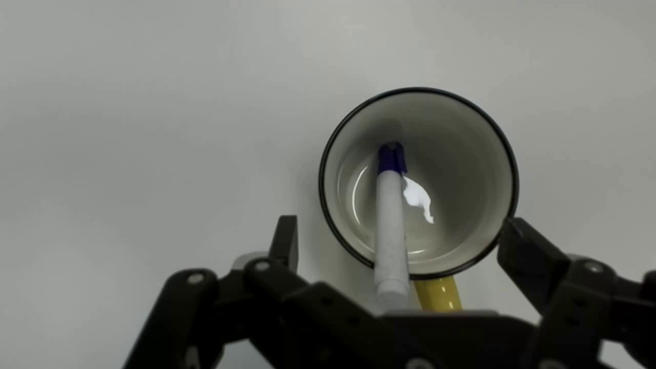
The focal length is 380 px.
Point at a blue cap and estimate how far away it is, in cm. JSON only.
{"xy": [390, 151], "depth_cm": 23.3}
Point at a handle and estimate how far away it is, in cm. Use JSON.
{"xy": [438, 295], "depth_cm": 17.9}
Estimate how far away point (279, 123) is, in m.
0.28
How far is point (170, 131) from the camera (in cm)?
28.8
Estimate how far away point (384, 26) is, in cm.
28.5
